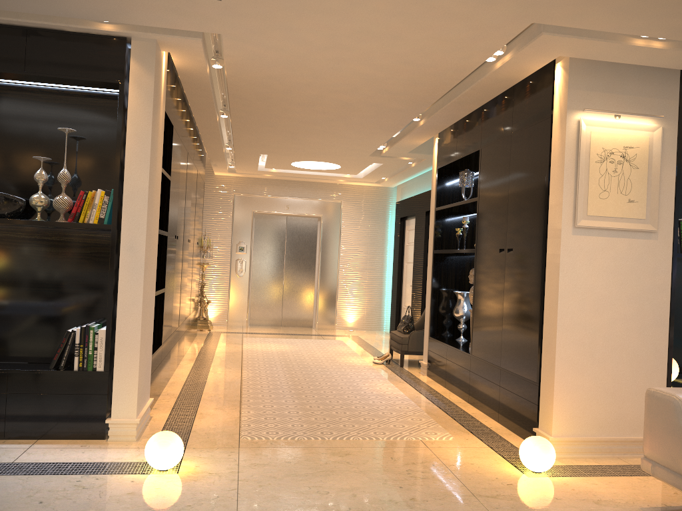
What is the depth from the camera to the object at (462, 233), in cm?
620.9
